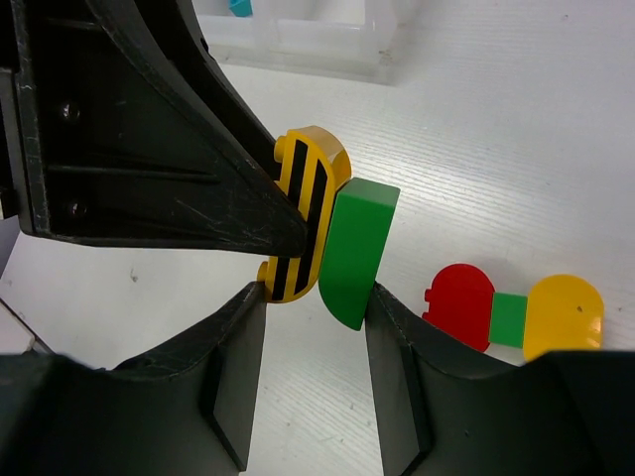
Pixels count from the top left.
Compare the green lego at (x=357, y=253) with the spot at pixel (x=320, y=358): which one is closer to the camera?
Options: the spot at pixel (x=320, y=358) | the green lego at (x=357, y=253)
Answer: the green lego at (x=357, y=253)
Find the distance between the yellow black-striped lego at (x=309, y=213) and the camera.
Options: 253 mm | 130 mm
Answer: 130 mm
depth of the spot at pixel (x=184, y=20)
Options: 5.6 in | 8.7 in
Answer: 5.6 in
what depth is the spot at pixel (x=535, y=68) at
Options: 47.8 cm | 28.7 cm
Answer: 28.7 cm
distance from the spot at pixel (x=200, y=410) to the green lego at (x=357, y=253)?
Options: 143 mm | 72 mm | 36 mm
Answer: 72 mm
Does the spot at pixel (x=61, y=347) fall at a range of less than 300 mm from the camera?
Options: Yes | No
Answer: No
